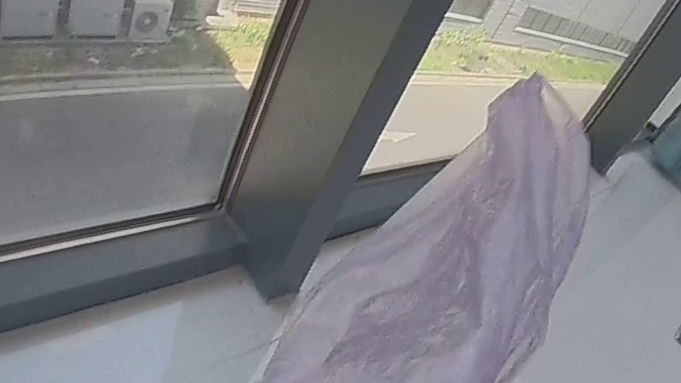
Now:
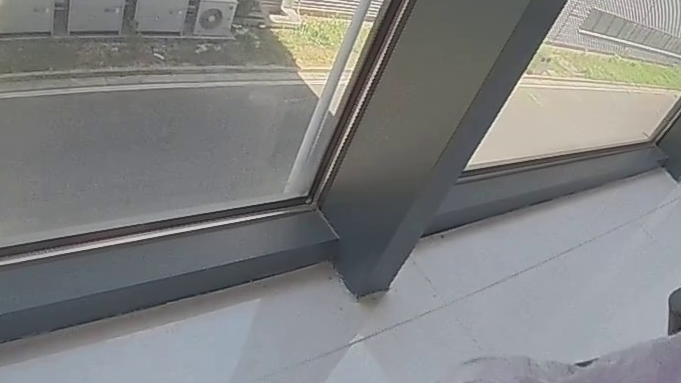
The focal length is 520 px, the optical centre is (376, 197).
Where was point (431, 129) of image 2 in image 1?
[327, 130]
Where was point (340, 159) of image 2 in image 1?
[245, 163]
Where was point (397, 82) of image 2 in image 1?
[296, 92]
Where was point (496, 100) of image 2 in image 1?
[389, 99]
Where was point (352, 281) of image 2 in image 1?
[262, 284]
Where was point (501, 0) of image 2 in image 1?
[388, 11]
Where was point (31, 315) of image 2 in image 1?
out of view
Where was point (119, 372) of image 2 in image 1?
out of view
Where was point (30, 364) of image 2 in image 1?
out of view
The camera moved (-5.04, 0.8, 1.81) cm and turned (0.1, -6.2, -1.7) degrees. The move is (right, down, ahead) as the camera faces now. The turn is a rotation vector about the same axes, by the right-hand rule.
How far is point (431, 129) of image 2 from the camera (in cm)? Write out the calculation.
Match in image 1: (327, 130)
Lens distortion: small
With the camera's turn undone = (327, 130) rotated by (-0.1, 6.2, 1.7) degrees = (385, 131)
Parallax in x = 385 - 431 = -46 px
Pixels from centre = 385 - 376 = 9 px
Depth = (focal length · move right - pixels from centre · move ahead) / parallax = (520 · (-5.04) - 9 · 1.81) / (-46) = (-2620.8 - 16.29) / (-46) = -2637.09 / (-46) = 57.3 cm
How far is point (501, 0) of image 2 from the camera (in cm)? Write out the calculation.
Match in image 1: (388, 11)
Lens distortion: too large to triangulate
Depth by eye ≈ 48.5 cm
